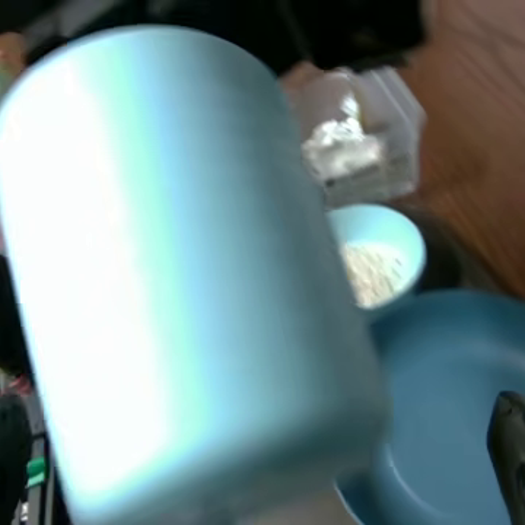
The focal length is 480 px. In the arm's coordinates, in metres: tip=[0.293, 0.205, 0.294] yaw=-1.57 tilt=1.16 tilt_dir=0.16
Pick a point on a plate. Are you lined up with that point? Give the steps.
Plate: pixel (473, 344)
Going straight down, the gripper lands at: (248, 433)
Offset right in the picture: about 0.089 m
Offset up in the picture: about 0.160 m
Picture right, in the arm's axes = (cos(yaw), sin(yaw)) = (cos(-1.57), sin(-1.57)) = (0.001, -1.000)
Picture up, in the arm's axes = (-sin(yaw), cos(yaw)) = (1.000, 0.001)
Move = offset right * picture right + offset up * picture up = 0.089 * (0.001, -1.000) + 0.160 * (1.000, 0.001) = (0.160, -0.089) m
New position = tip + move = (0.293, 0.205) + (0.160, -0.089) = (0.453, 0.116) m
Distance to move = sqrt(0.160^2 + (-0.089)^2) = 0.183 m
Lined up (within 0.02 m)? 0.183 >= 0.02, so no
